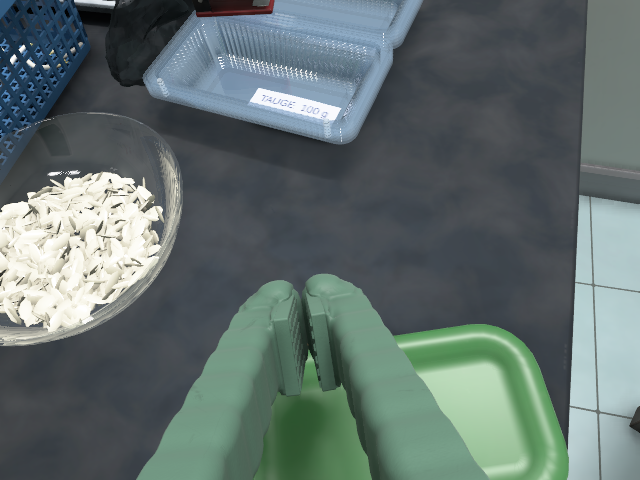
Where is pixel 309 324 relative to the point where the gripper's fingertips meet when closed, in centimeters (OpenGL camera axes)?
(0.3, 0.4, 2.7)

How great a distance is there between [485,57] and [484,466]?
328 mm

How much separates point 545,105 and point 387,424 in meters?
0.36

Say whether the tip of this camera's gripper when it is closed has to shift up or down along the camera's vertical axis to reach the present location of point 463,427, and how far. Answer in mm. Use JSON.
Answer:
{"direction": "down", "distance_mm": 60}

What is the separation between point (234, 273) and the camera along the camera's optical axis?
35.1cm

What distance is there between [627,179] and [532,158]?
0.93 m

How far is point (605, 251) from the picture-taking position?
1.14 metres

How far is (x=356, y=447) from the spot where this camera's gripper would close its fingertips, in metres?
0.08

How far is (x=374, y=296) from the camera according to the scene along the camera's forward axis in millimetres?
332

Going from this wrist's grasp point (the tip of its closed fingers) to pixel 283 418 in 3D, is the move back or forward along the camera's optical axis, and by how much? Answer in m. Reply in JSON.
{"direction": "forward", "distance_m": 0.046}

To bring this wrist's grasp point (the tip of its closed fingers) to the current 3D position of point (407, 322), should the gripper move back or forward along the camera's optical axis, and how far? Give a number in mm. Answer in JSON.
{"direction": "forward", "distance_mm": 90}

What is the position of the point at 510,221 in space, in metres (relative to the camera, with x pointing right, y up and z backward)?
(0.132, 0.013, -0.350)

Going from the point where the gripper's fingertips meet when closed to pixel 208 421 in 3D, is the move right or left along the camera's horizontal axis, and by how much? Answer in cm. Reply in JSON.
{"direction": "left", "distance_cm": 2.1}

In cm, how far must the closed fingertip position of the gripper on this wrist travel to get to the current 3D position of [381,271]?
12.1

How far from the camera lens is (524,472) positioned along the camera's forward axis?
0.25m

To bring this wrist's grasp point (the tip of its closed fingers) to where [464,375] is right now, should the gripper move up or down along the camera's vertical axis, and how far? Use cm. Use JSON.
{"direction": "down", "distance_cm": 3.6}

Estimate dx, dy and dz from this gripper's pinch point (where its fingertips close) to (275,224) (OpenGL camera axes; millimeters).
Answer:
(-26, 49, -138)

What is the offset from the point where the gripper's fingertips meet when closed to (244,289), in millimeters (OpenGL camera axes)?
(-44, 5, -114)

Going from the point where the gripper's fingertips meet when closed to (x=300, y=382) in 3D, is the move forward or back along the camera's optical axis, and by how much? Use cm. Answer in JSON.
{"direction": "back", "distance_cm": 3.1}

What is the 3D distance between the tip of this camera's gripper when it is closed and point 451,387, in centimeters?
10.0
